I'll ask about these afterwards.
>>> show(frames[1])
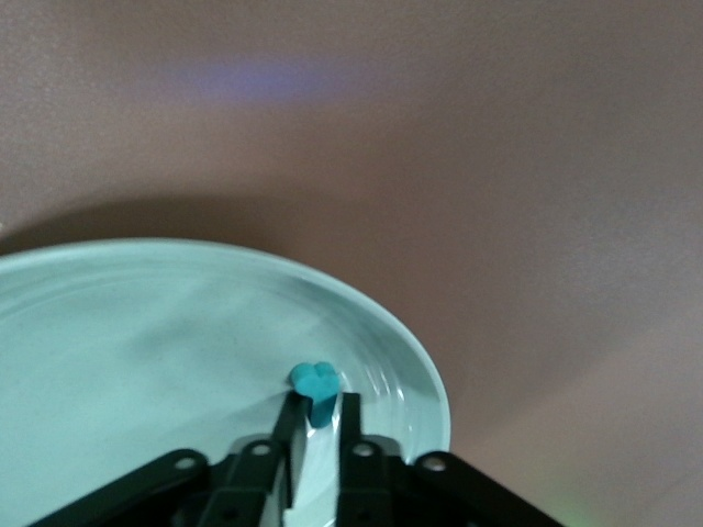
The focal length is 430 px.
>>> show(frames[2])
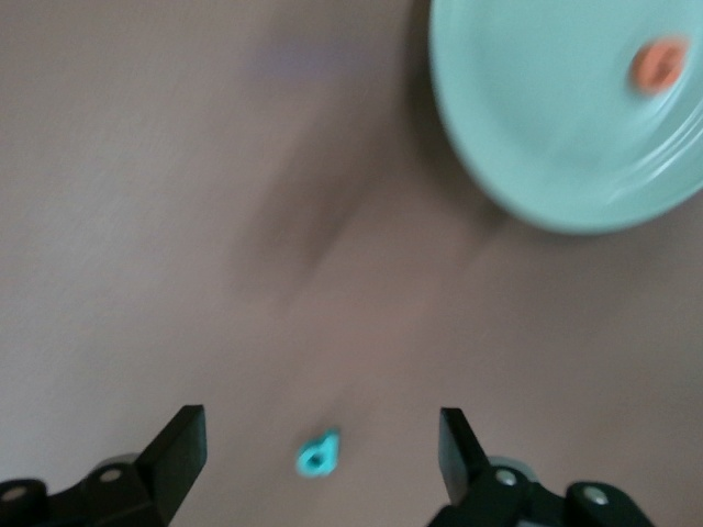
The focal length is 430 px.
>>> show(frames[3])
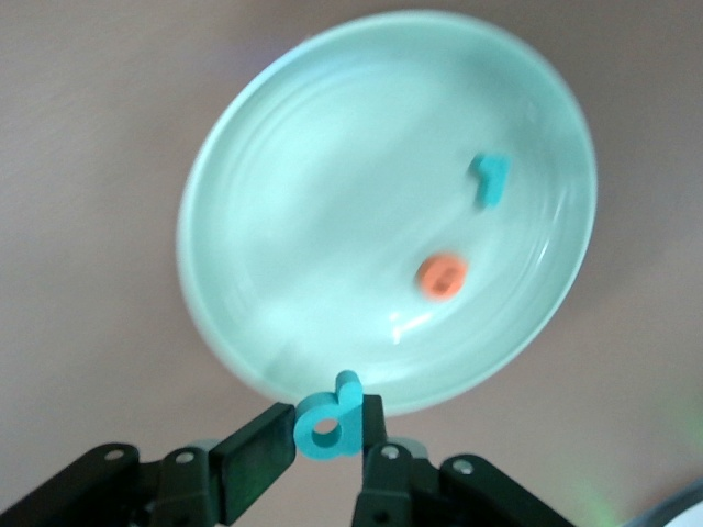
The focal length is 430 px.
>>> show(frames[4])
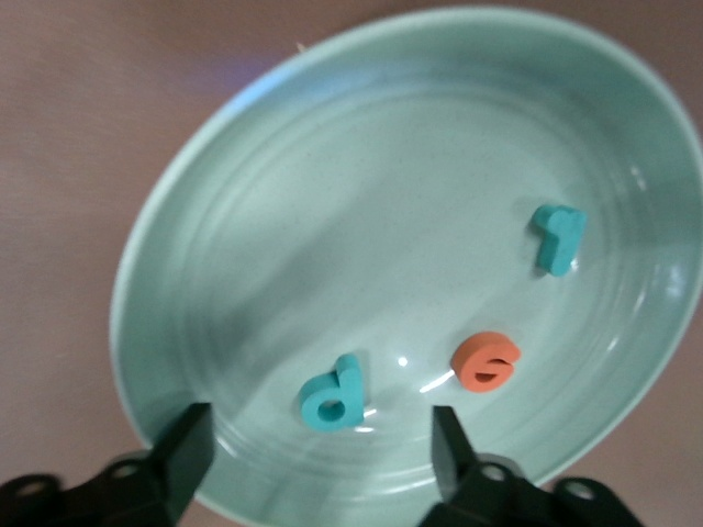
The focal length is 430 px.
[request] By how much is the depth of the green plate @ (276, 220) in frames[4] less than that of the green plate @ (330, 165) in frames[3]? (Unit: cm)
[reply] 6.3 centimetres.
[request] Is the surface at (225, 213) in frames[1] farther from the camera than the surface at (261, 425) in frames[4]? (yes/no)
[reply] No.
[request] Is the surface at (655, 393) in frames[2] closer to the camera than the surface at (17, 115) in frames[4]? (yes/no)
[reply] No.
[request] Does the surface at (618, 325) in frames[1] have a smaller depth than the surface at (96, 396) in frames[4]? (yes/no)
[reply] No.
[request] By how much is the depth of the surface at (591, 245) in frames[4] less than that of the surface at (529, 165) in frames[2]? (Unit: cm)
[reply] 7.4 centimetres.
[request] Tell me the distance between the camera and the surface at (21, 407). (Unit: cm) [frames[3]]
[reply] Approx. 22.6 centimetres.
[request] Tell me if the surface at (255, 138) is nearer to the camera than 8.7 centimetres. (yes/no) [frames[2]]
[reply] No.
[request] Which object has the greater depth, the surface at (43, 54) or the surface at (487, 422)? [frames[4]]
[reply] The surface at (487, 422).
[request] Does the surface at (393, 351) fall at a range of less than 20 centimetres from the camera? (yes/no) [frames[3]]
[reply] No.
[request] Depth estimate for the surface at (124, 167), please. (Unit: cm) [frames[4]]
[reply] Approx. 12.3 centimetres.
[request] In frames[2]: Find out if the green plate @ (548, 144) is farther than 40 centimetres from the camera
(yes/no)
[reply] No.
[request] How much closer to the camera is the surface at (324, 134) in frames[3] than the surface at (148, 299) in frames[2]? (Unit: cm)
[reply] 4.6 centimetres.
